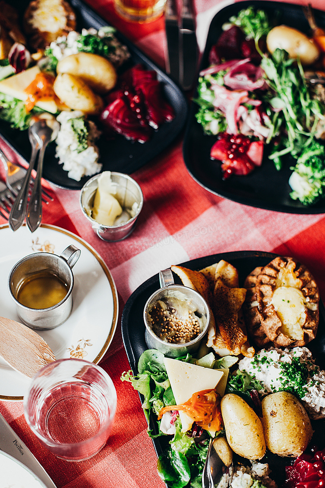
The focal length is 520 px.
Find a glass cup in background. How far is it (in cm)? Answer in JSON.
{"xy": [71, 408], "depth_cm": 46.3}
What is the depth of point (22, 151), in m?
0.588
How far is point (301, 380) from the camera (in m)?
0.444
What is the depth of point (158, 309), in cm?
47.3
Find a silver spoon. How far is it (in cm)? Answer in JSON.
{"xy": [43, 139], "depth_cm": 58.0}
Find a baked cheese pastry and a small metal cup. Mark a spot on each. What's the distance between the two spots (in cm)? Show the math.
Baked cheese pastry: at (282, 304), depth ≈ 49.1 cm
Small metal cup: at (187, 296), depth ≈ 47.3 cm
Gap in the image plane ≈ 9.2 cm
Depth gap = 49.1 - 47.3 = 1.8 cm
Straight-line distance = sqrt(gap in the image plane^2 + depth gap^2) = sqrt(9.2^2 + 1.8^2) = 9.4 cm
